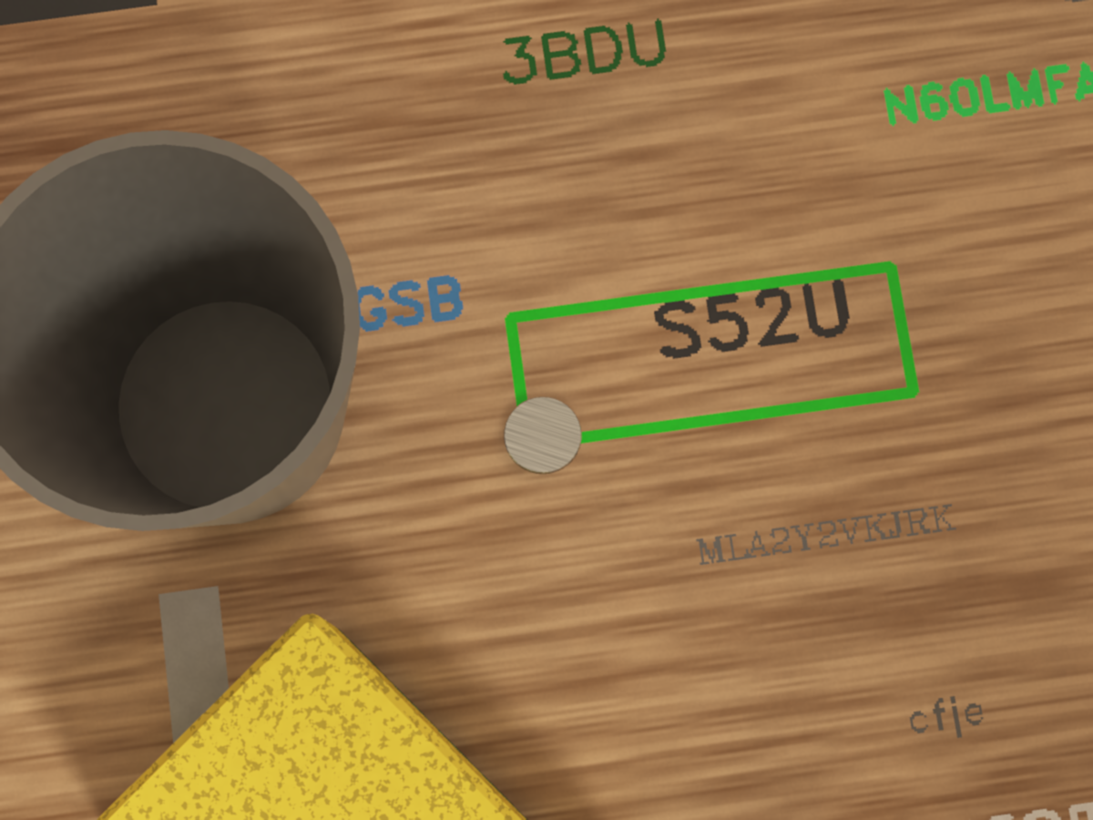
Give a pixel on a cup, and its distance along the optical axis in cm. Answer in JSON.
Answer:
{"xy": [170, 333], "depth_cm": 44.6}

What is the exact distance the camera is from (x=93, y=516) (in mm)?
358

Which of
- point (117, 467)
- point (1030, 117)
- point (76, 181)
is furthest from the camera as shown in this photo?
point (1030, 117)

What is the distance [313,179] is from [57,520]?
0.339 ft

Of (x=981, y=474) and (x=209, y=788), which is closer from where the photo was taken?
(x=209, y=788)

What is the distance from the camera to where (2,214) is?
36.9cm

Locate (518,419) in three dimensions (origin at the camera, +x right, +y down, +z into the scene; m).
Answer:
(-0.007, 0.002, 0.444)

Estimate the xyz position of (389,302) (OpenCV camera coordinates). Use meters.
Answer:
(-0.038, -0.026, 0.452)

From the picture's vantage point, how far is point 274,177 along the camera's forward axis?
370 millimetres

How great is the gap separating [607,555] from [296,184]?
0.124m

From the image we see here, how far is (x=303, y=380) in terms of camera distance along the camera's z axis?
0.444 meters

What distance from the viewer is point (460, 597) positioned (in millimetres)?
438

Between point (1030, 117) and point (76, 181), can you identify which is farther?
point (1030, 117)

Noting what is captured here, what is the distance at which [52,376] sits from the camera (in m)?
0.405

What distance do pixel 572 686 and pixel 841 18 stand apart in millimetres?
179

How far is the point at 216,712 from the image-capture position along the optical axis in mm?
395

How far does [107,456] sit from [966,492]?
0.202 metres

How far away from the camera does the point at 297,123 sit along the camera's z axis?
460 mm
